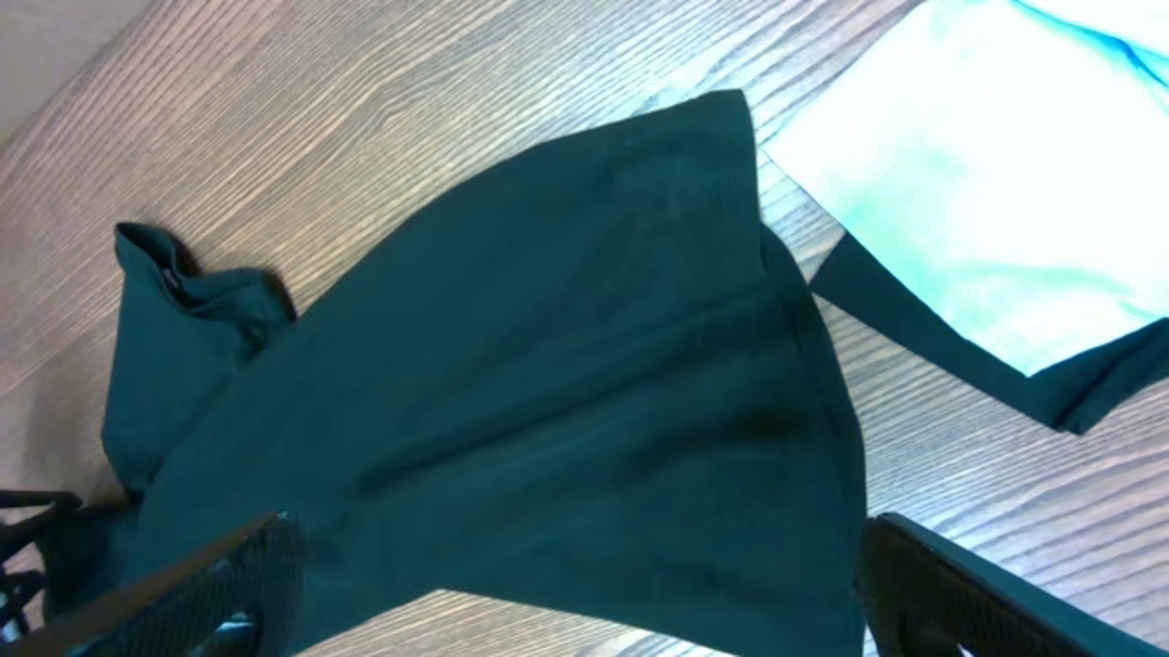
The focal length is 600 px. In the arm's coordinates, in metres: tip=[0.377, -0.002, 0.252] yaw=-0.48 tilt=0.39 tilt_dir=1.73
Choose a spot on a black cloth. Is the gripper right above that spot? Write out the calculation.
Black cloth: at (541, 422)
Where the gripper would land: (686, 336)
Error right in the picture ≈ -0.086 m
Error up in the picture ≈ -0.057 m
Picture right, in the arm's axes = (cos(yaw), sin(yaw)) = (cos(-0.48), sin(-0.48)) = (0.887, -0.462)
Picture up, in the arm's axes = (-sin(yaw), cos(yaw)) = (0.462, 0.887)
Move = error right × picture right + error up × picture up = -0.086 × (0.887, -0.462) + (-0.057) × (0.462, 0.887) = (-0.103, -0.011) m
New position = tip + move = (0.377, -0.002) + (-0.103, -0.011) = (0.274, -0.013) m
Distance to move = √((-0.103)² + (-0.011)²) = 0.104 m
Lined up (within 0.02 m)? 0.104 ≥ 0.02, so no
